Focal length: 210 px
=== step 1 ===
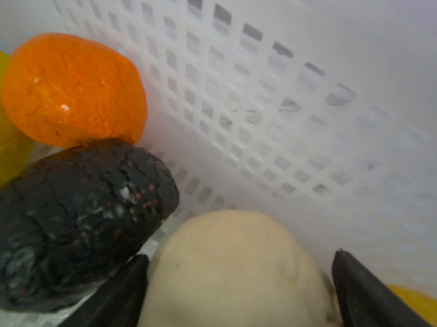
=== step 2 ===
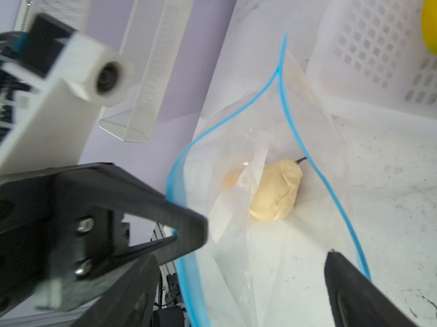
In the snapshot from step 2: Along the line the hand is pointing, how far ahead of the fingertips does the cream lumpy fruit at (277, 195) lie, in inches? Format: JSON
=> {"answer_in": 5.8}
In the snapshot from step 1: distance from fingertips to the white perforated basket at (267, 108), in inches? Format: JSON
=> {"answer_in": 2.6}
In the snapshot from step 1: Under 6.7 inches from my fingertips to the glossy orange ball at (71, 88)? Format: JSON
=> {"answer": true}
